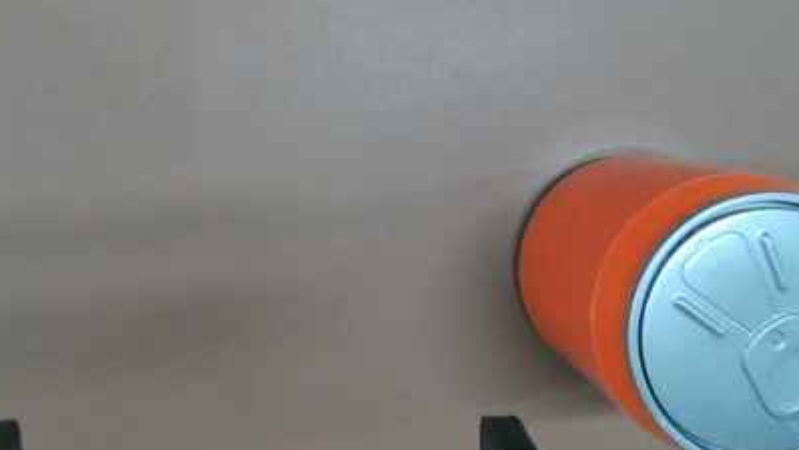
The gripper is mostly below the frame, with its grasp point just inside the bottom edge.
left or right of the gripper, the grey lid?
Right
Measure the sideways offset of the can from the jaws.
25.7cm right
Report the distance the can lies ahead of the fingertips along the gripper's heading.
27.0cm
how far in front of the tool tip is the grey lid, along the approach
26.8cm
